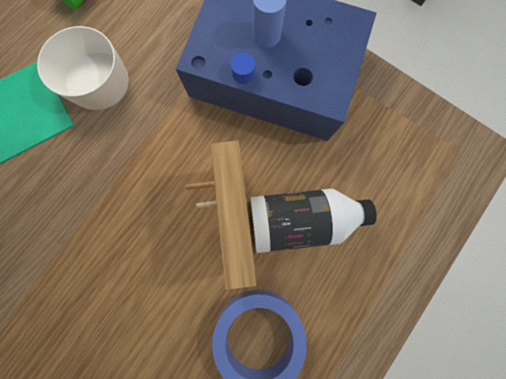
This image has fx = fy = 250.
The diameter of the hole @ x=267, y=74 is 11 millimeters.
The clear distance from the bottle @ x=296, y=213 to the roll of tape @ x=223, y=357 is 47 millimeters.
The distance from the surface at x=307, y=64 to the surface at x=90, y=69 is 293 millimeters.
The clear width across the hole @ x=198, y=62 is 16 millimeters.
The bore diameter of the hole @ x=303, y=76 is 23 millimeters.
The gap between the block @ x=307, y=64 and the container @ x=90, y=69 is 81 millimeters.
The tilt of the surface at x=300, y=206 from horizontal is 25 deg.
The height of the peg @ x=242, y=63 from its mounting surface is 17 millimeters.
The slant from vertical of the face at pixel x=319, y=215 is 86 deg.
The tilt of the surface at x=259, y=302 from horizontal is 0 deg.
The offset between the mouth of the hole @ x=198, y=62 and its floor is 5 millimeters.
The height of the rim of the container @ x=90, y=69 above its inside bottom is 41 millimeters.
